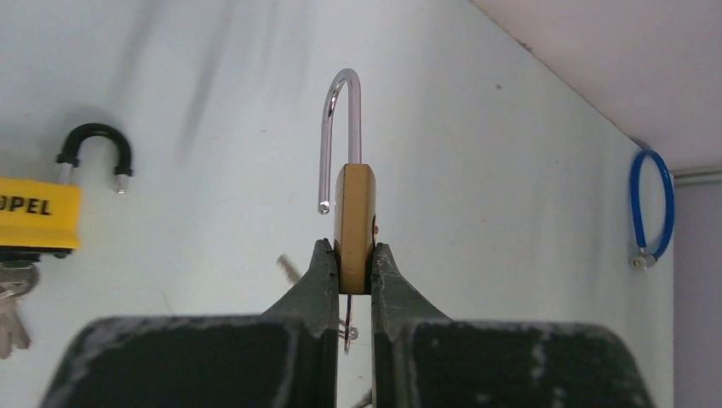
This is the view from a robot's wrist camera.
**Question:** what depth is the yellow padlock at pixel <37, 213> at
Answer in a sentence.
**Answer:** The range from the camera to the yellow padlock at pixel <37, 213> is 18.0 cm.

**Question:** The brass padlock at pixel <353, 213>: more than 24 cm from the lens or not? (Y/N)
**Answer:** N

**Question:** farther from camera: the surface at <94, 183> than the surface at <241, 212>? (Y/N)
**Answer:** N

**Question:** Q: distance between the yellow padlock at pixel <37, 213> and the surface at <94, 183>? Answer in a sentence.
**Answer:** In the real scene, the yellow padlock at pixel <37, 213> and the surface at <94, 183> are separated by 3.8 cm, point to point.

**Question:** What's the z-distance of the surface at <240, 297> from the camera? Answer in a sentence.
**Answer:** Relative to the camera, the surface at <240, 297> sits at a depth of 25.7 cm.

**Question:** For the surface at <650, 354> and the surface at <43, 31>, which is farther from the camera? Answer in a sentence.
**Answer:** Between the surface at <650, 354> and the surface at <43, 31>, the greater distance from the camera belongs to the surface at <650, 354>.

